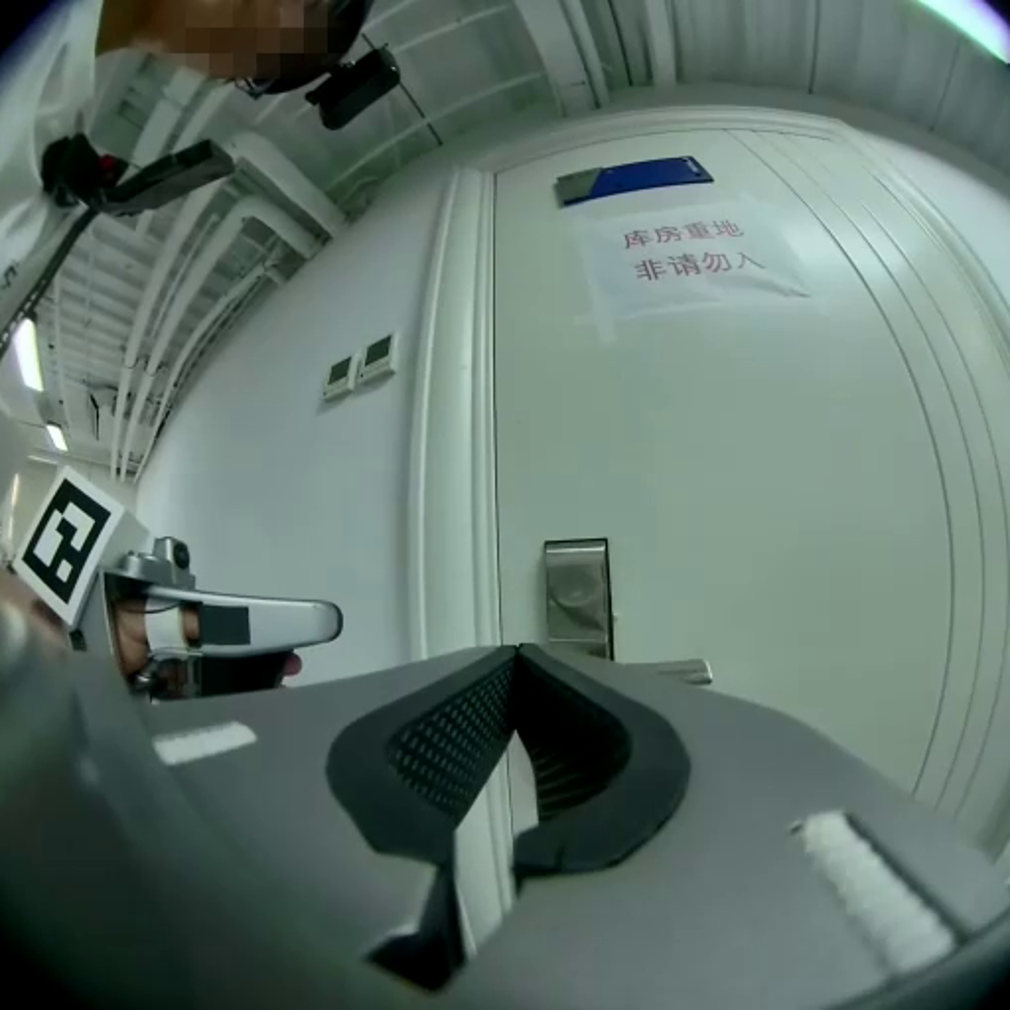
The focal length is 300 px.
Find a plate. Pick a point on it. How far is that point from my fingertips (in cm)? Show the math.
Where the fingertips would meet: at (499, 642), depth ≈ 10.7 cm
Plate: at (578, 588), depth ≈ 30.1 cm
Forward = object depth - fingertip depth = 30.1 - 10.7 = 19.4 cm
Right of the fingertips ≈ 7.1 cm
Down from the fingertips ≈ 3.8 cm
Distance = √(forward² + right² + down²) = √(19.4² + 7.1² + 3.8²) = 21.0 cm
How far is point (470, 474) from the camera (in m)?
0.373
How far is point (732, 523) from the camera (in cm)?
26.0
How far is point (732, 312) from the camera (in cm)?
28.0
